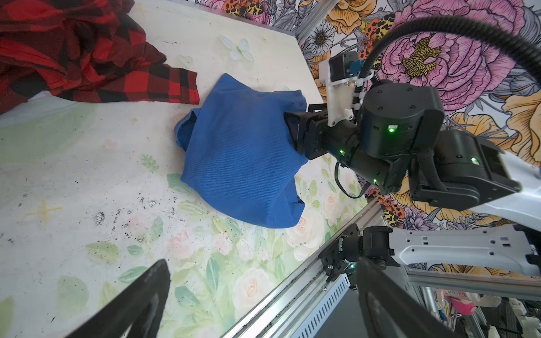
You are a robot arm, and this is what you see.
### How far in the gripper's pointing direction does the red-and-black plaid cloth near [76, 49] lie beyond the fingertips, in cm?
Looks like 22.0 cm.

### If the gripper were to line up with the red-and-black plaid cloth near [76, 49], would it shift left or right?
That's left.

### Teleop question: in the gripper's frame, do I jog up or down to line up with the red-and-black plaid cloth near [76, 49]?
Shift up.

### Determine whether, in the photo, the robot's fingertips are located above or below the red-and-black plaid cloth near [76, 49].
In the photo, the robot's fingertips are below the red-and-black plaid cloth near [76, 49].

